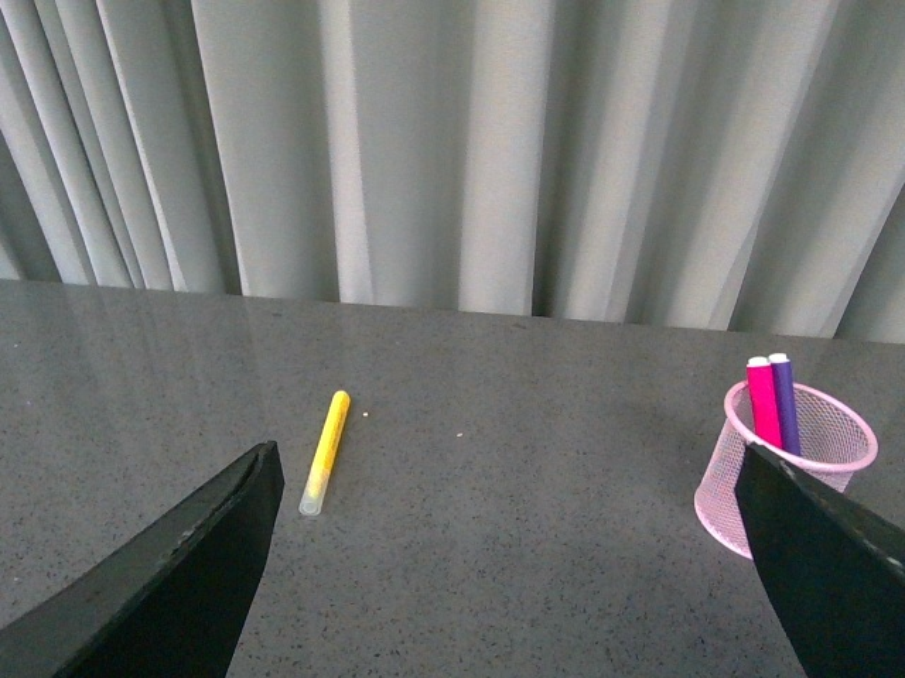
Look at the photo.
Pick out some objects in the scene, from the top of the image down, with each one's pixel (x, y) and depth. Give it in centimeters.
- purple marker: [781, 365]; 35.3 cm
- pink marker: [760, 373]; 36.4 cm
- yellow marker: [325, 452]; 43.9 cm

